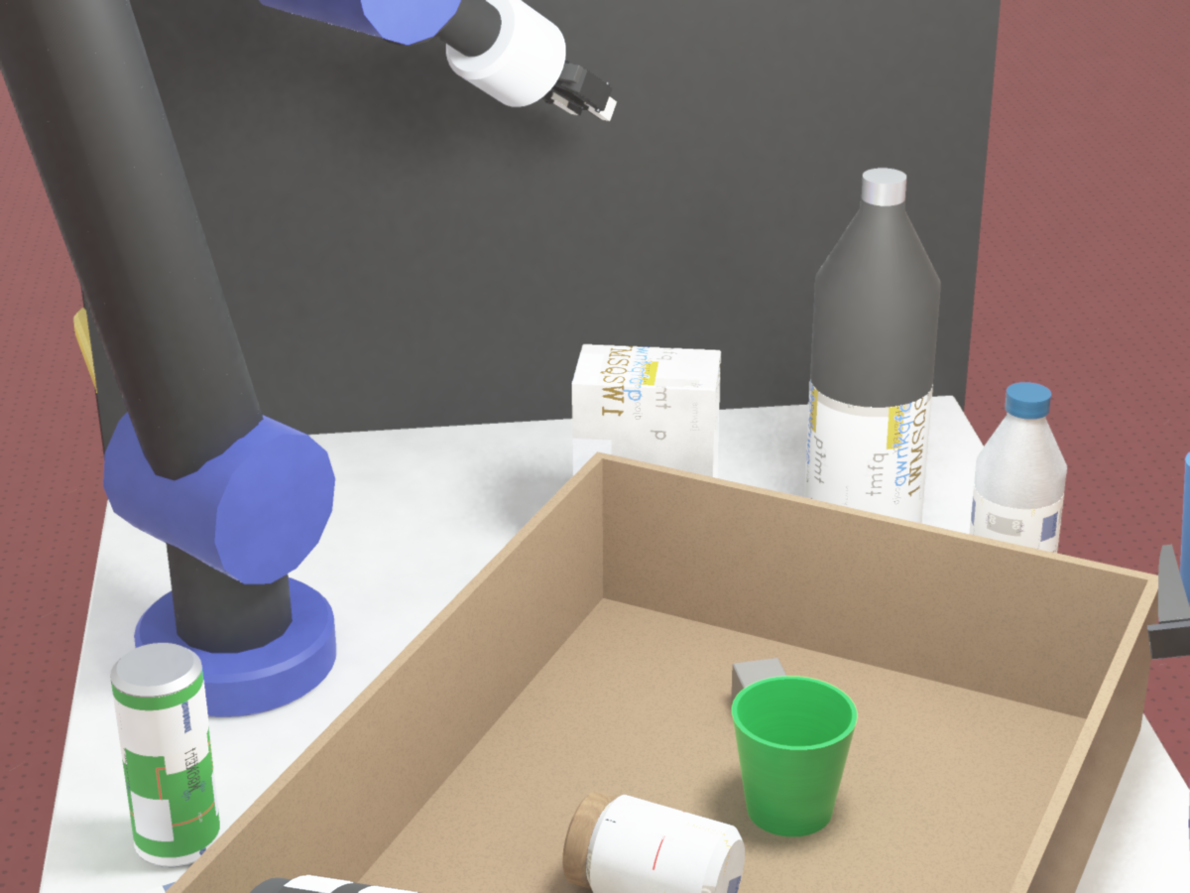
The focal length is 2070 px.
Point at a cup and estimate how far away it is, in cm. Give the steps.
Position in the image: (792, 774)
Edge pixels: (765, 831), (803, 677)
Size in the image = sqrt((803 - 765)**2 + (831 - 677)**2) = 159 px
True size ~ 9.8 cm
Depth = focal length * true size / size in the image = 2070 * 9.8 / 159 = 127.6 cm
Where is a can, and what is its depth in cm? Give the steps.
Position in the image: (166, 753)
Edge pixels: (122, 761), (210, 748)
Size in the image = sqrt((210 - 122)**2 + (761 - 748)**2) = 89 px
True size ~ 5.2 cm
Depth = focal length * true size / size in the image = 2070 * 5.2 / 89 = 120.9 cm
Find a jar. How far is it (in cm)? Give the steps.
Position in the image: (650, 848)
Edge pixels: (566, 837), (743, 862)
Size in the image = sqrt((743 - 566)**2 + (862 - 837)**2) = 179 px
True size ~ 10.4 cm
Depth = focal length * true size / size in the image = 2070 * 10.4 / 179 = 120.3 cm
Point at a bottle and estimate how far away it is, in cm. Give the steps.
Position in the image: (873, 359)
Edge pixels: (812, 338), (935, 348)
Size in the image = sqrt((935 - 812)**2 + (348 - 338)**2) = 123 px
True size ~ 8.6 cm
Depth = focal length * true size / size in the image = 2070 * 8.6 / 123 = 144.7 cm
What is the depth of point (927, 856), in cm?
126.1
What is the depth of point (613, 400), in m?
1.465
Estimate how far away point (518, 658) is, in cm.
139.8
